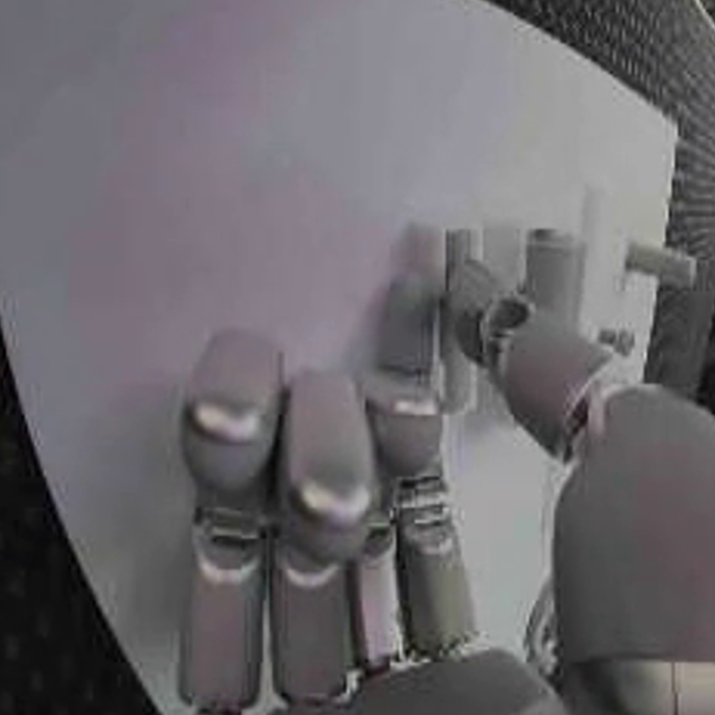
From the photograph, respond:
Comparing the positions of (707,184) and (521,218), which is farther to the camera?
(707,184)

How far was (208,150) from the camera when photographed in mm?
95

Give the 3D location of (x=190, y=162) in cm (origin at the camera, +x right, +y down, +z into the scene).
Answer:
(-4.1, -3.6, 9.3)

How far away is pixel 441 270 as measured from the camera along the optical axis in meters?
0.142

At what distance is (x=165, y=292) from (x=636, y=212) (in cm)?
26.4

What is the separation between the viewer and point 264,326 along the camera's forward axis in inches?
4.42

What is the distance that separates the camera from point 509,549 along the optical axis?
214 millimetres

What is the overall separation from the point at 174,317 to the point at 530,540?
0.222 meters

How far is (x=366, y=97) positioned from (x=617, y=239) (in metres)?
0.176

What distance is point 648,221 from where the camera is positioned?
239mm

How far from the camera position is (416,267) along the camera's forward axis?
136 mm

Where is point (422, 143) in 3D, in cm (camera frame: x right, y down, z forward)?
(1.8, -5.5, 12.6)

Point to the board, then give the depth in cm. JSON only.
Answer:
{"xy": [215, 137], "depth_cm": 9.5}

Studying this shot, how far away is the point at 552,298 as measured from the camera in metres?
0.134

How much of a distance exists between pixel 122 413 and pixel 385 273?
8.1cm

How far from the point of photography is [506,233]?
0.156 m

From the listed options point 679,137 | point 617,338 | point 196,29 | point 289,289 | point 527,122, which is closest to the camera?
point 196,29

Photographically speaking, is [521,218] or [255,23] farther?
[521,218]
